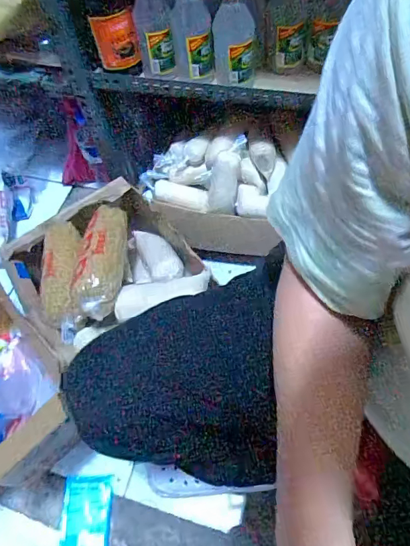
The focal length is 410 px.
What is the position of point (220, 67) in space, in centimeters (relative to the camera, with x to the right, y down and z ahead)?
(2.7, -34.5, 63.7)

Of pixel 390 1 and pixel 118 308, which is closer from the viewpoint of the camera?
pixel 390 1

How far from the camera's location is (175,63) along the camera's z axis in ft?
2.12

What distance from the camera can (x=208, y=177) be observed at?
2.598 feet

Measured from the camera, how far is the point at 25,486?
0.78m

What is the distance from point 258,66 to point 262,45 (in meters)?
0.04

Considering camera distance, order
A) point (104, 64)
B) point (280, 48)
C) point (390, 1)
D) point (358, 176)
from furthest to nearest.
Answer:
point (104, 64) > point (280, 48) > point (358, 176) > point (390, 1)

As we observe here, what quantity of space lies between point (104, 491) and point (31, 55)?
0.78 metres

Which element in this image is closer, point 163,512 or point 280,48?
point 280,48

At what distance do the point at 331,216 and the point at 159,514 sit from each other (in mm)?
687

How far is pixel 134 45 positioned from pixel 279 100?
0.25 m

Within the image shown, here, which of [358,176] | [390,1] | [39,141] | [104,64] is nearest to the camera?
[390,1]

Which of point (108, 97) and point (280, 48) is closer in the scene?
point (280, 48)

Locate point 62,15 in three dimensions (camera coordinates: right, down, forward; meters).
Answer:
(-0.229, -0.417, 0.604)

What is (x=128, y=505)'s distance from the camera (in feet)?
2.52

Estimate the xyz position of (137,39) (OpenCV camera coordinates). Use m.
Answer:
(-0.109, -0.376, 0.606)

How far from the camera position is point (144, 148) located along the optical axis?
0.84 m

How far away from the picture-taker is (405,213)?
0.20m

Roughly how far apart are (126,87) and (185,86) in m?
0.11

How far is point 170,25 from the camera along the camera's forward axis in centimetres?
58.6

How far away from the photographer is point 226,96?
2.168 ft

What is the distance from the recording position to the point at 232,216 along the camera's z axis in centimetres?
80.8

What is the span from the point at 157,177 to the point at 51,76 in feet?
0.92
